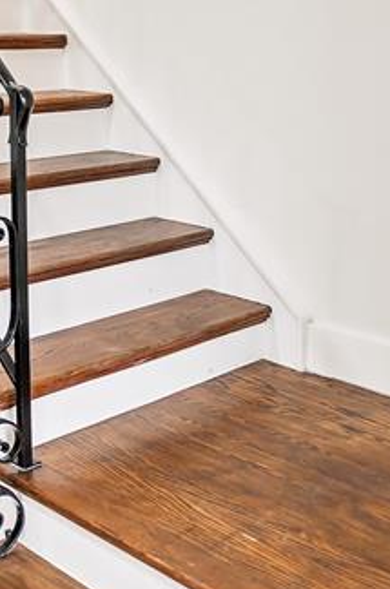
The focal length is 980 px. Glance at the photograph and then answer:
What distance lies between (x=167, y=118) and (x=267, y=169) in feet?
1.37

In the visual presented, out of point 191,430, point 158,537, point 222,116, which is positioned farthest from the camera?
point 222,116

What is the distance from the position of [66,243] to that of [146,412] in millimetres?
554

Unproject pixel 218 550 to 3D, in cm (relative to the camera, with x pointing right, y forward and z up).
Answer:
(4, 190, -48)

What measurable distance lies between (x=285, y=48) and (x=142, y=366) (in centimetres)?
96

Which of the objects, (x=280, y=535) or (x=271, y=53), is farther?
(x=271, y=53)

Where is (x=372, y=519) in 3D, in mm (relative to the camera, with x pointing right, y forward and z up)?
(352, 2034, -444)

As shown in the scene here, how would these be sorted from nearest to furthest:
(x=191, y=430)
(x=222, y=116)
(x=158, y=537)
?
(x=158, y=537), (x=191, y=430), (x=222, y=116)

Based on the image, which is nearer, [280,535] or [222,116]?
[280,535]

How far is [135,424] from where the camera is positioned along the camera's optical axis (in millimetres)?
2429

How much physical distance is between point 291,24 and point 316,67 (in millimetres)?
145

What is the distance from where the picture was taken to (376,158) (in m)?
2.54

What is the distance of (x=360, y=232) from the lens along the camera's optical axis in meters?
2.63

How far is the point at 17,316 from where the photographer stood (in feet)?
6.76

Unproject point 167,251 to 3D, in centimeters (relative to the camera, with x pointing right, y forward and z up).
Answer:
(-8, 281, 13)

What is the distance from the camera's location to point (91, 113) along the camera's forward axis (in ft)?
10.3

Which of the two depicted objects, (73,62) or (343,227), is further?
(73,62)

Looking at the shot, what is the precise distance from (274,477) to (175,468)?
0.22 m

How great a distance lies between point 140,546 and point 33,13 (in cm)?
212

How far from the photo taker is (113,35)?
10.3ft

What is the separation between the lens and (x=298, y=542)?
76.2 inches

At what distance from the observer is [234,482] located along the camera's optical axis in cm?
216

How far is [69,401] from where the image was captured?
2340 millimetres
